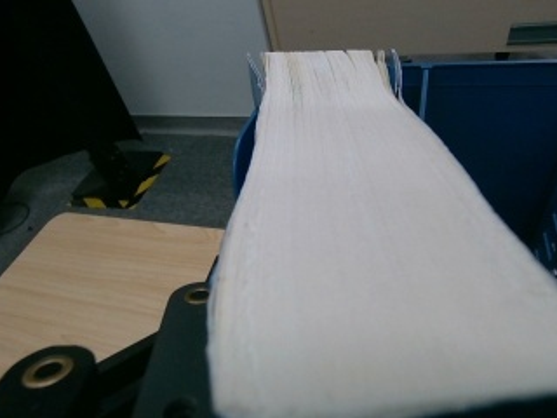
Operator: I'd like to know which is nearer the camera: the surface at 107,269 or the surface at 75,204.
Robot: the surface at 107,269
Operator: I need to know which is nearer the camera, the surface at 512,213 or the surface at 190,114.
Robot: the surface at 512,213
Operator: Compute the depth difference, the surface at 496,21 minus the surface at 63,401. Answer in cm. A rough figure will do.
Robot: 109 centimetres
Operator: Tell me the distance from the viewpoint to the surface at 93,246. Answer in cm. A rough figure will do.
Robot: 55 centimetres
